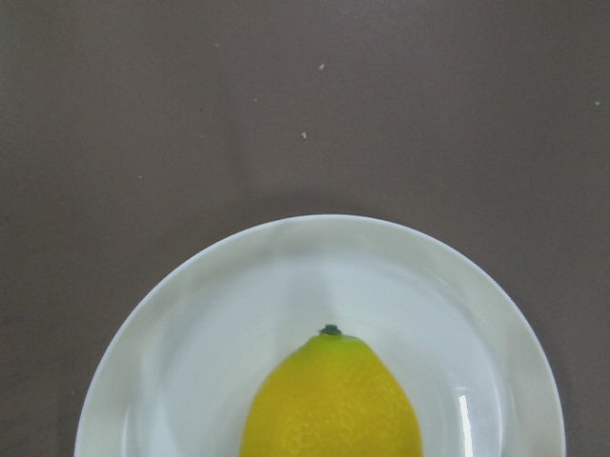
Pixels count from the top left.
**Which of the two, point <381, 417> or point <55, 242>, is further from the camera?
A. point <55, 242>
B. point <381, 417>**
A

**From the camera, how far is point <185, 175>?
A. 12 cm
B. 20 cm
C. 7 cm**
B

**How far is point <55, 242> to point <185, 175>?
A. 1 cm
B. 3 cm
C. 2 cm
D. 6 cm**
D

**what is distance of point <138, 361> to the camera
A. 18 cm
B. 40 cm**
A

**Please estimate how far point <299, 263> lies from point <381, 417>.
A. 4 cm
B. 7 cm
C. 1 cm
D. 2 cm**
B

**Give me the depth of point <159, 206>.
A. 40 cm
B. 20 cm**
B

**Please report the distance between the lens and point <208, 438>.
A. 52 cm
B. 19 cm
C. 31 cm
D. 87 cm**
B

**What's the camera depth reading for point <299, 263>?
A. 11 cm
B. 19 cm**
B

